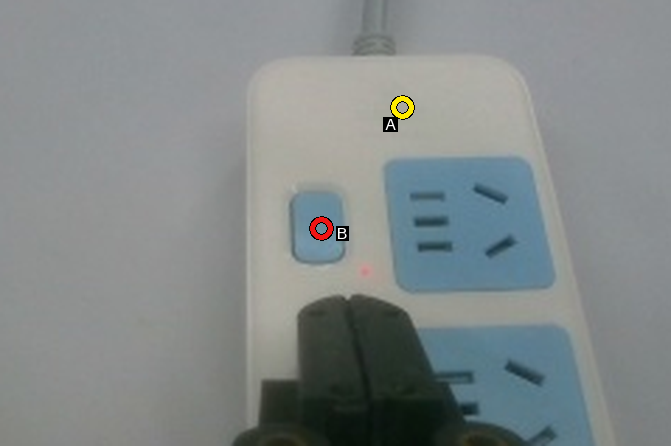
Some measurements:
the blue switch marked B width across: 1 centimeter.
